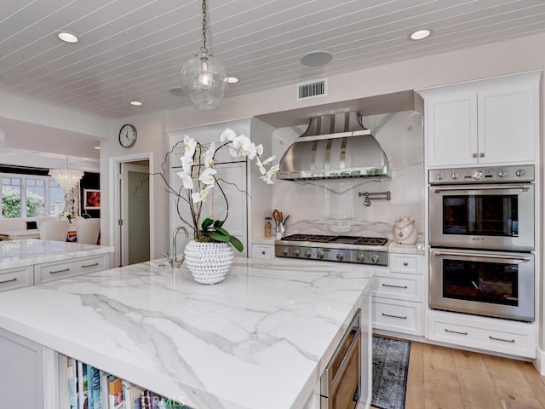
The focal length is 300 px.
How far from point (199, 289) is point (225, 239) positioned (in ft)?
0.85

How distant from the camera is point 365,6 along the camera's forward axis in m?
1.97

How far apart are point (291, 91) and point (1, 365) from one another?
300cm

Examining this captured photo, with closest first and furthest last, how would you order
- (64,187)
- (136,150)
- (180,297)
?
(180,297)
(136,150)
(64,187)

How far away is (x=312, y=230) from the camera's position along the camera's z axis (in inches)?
152

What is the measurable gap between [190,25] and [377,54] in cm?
154

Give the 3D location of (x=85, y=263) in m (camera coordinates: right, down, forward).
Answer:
(-1.64, 0.52, 2.67)

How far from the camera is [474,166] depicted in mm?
2516

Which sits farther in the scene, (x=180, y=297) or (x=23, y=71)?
(x=23, y=71)

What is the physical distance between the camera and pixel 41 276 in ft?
7.72

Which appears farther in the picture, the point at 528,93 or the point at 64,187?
the point at 64,187

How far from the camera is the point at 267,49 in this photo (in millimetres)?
2508

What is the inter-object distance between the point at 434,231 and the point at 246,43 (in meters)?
2.23

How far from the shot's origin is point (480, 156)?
8.17 feet

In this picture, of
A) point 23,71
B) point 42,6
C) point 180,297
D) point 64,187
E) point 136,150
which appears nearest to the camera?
point 180,297

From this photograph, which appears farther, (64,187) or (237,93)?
(64,187)

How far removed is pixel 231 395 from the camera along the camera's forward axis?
2.12 feet

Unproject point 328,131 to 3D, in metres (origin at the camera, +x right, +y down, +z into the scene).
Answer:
(0.63, -0.82, 3.43)

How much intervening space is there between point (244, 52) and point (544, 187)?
255cm

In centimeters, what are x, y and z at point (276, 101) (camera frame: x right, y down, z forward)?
(4, -112, 331)

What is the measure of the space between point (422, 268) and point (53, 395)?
2.71 meters

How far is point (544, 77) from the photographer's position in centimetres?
228

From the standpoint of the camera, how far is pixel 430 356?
255 cm
